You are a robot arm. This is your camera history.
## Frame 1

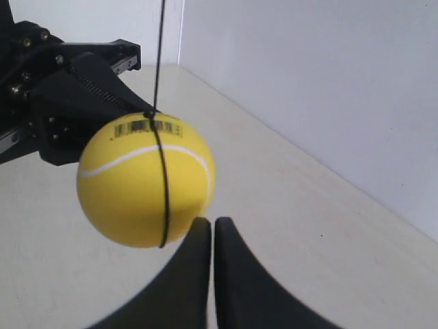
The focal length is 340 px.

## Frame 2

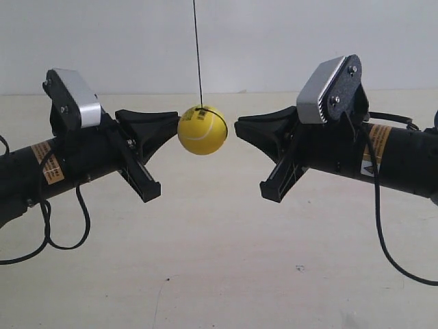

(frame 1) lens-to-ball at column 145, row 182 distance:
12.2 centimetres
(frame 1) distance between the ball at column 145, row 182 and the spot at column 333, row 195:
42.7 centimetres
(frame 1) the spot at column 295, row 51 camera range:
56.6 centimetres
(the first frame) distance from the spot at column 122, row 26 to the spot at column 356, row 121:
56.8 centimetres
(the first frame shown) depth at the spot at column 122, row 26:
78.5 centimetres
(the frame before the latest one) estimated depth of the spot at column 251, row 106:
69.3 centimetres
